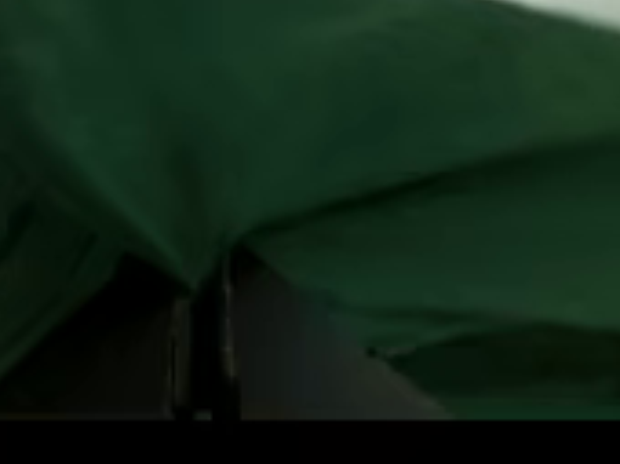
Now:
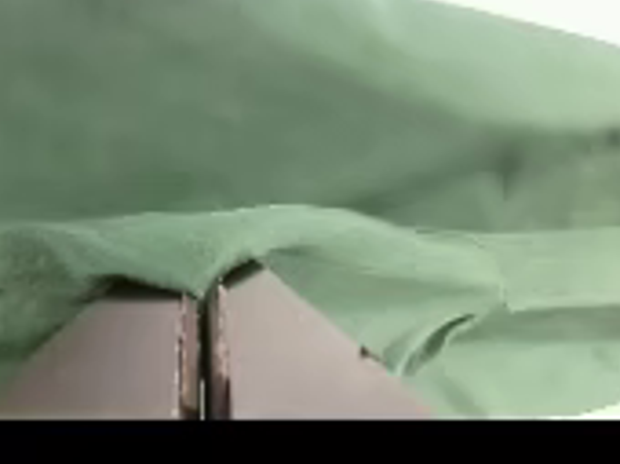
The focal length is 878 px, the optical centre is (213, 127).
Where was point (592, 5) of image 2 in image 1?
out of view
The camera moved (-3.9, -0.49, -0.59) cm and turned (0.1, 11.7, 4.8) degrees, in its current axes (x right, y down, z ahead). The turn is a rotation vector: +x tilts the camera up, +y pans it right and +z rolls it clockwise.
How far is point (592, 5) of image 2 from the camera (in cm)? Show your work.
Match in image 1: out of view, so can't triangulate
Estimated depth ≈ 36.2 cm
